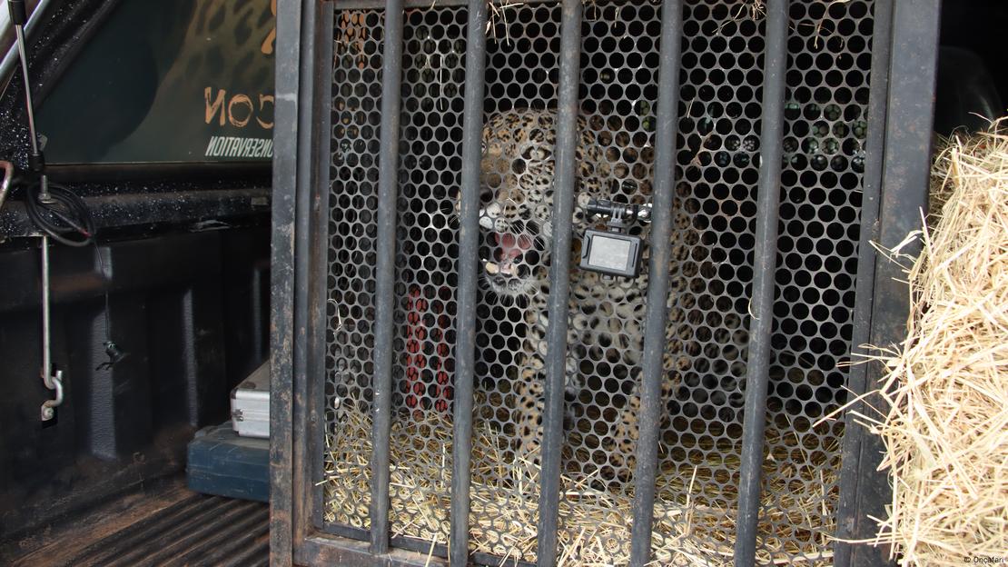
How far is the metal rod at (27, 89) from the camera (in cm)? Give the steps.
Edge pixels: (18, 25), (36, 156)
True size ≈ 36.3 cm
Size in the image = √((36 − 18)² + (156 − 25)²) = 132 px
Focal length ≈ 810 px
Depth = focal length × true size / size in the image = 810 × 36.3 / 132 = 222.7 cm
